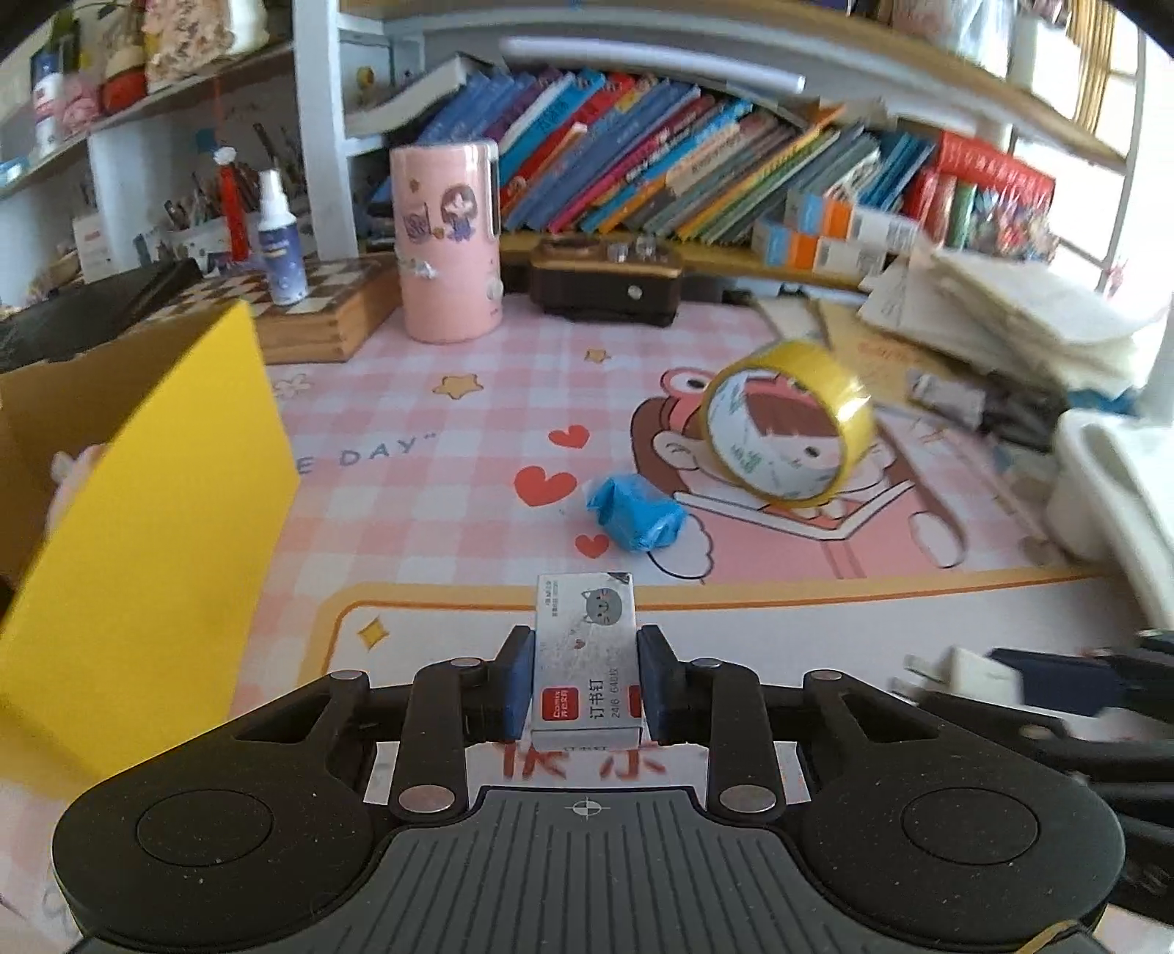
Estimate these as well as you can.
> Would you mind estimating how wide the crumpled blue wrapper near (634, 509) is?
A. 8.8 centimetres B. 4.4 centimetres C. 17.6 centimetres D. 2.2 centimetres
B
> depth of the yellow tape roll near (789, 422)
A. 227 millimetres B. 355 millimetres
B
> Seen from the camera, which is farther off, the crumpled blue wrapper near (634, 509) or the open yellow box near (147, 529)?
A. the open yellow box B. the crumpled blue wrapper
B
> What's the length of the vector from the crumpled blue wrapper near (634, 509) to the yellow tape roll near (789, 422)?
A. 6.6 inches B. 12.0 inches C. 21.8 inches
A
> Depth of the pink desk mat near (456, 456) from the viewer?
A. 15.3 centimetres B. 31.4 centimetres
B
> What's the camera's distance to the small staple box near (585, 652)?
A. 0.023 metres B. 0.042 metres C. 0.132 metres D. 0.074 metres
C
